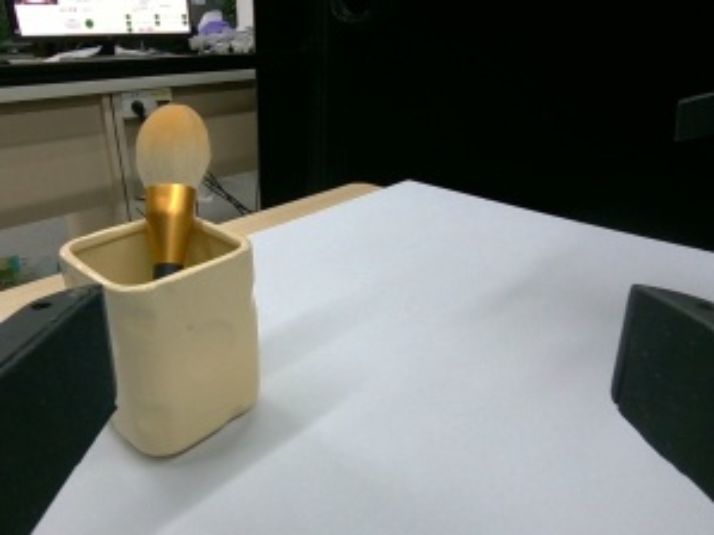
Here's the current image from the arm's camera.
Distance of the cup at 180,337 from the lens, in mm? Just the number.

249

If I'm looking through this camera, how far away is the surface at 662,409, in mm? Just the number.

87

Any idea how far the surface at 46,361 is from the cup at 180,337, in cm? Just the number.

18.7

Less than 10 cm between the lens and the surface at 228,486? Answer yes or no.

no

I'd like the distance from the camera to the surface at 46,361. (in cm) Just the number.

6.9

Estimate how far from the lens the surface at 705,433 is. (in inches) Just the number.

3.1

